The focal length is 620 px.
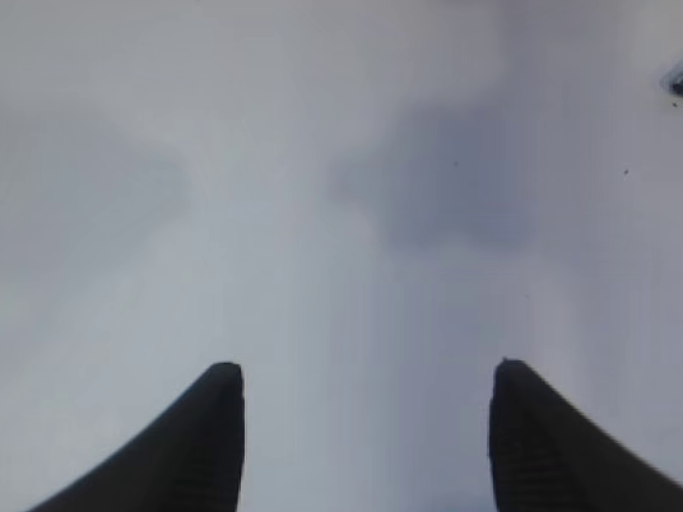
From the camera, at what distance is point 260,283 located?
27.9 centimetres

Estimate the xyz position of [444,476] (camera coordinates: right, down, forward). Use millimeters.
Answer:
(47, 101, 289)

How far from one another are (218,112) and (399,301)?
11.6cm

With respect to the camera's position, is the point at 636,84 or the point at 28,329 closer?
the point at 28,329

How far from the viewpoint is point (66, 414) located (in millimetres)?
270

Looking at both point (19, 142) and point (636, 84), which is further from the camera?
point (636, 84)

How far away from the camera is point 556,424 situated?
0.092 metres

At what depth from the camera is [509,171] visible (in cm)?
29.0

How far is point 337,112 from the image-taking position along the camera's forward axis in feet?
0.923

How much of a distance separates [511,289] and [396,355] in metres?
0.062

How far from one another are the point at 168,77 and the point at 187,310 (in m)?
0.101

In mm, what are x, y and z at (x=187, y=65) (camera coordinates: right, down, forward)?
(-67, -83, 274)

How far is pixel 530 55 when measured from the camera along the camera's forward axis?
0.291 metres

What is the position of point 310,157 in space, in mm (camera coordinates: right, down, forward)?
(-14, -44, 280)

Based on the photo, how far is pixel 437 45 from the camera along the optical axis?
0.286 m

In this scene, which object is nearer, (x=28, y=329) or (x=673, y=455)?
(x=28, y=329)

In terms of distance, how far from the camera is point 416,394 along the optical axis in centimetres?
28.7

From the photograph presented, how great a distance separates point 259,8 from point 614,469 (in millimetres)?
249

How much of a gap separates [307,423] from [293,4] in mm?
187

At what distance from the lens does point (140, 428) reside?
0.274 metres

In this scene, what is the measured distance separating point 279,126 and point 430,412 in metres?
0.146
